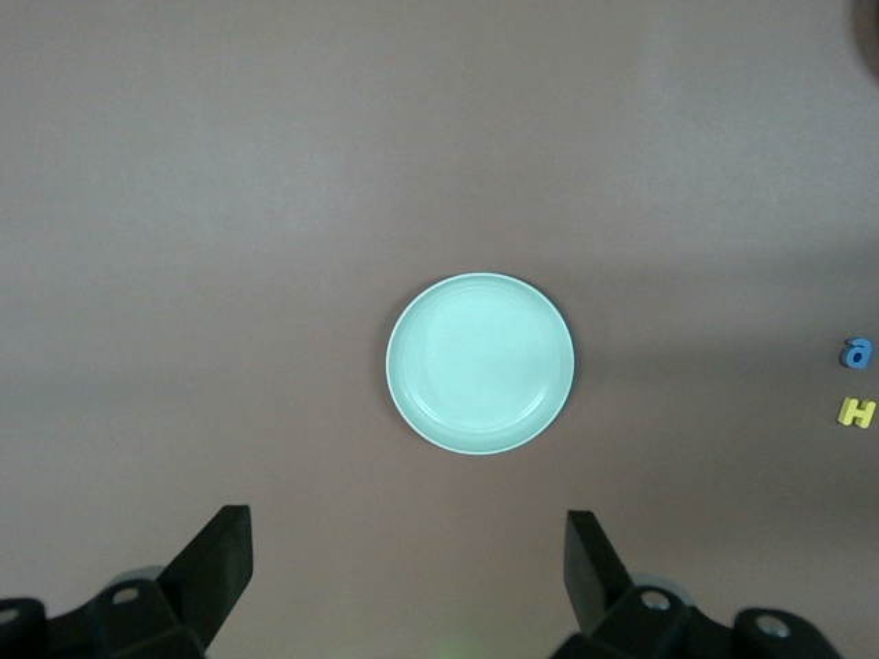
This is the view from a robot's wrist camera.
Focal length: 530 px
* **the pale green plate located at column 481, row 349 left/right from fingers (m):** 0.051 to the right
* **tool tip to the pale green plate located at column 481, row 349 along axis (m):** 0.422
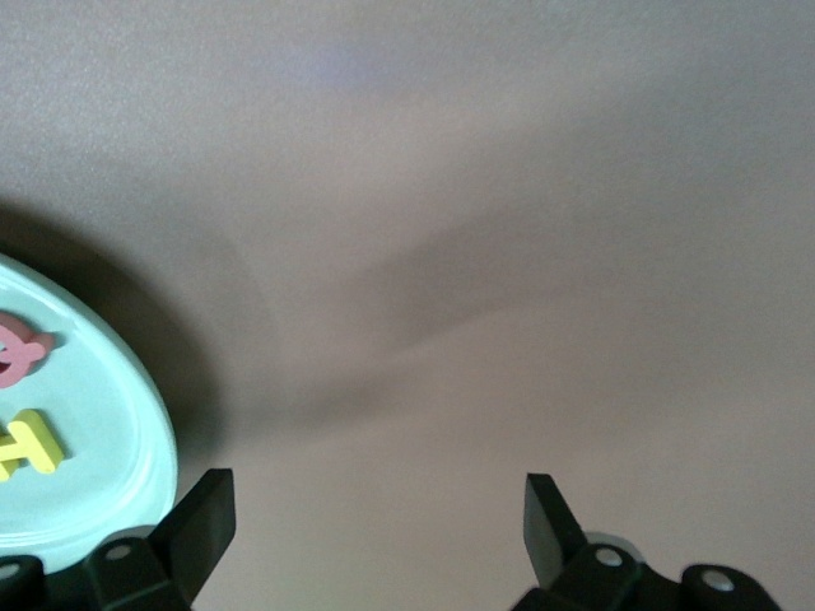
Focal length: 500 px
* **the blue plate located at column 92, row 391 left/right from fingers (m):** 0.130 to the left
* **tool tip to the blue plate located at column 92, row 391 along axis (m):** 0.053
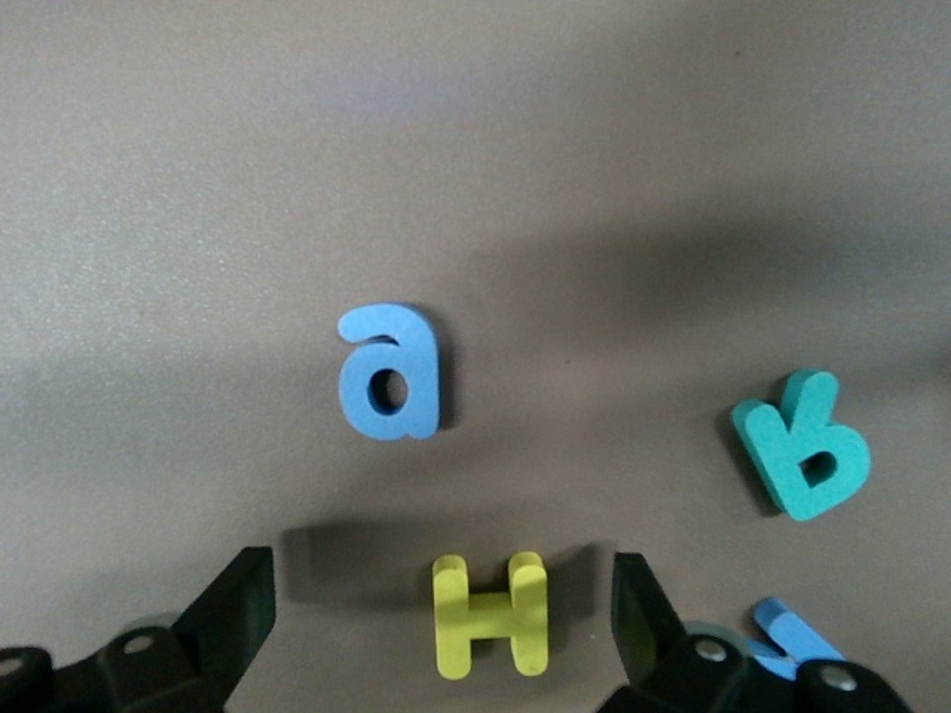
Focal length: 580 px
* **the blue letter located at column 401, row 337 left/right from fingers (m):** 0.008 to the left
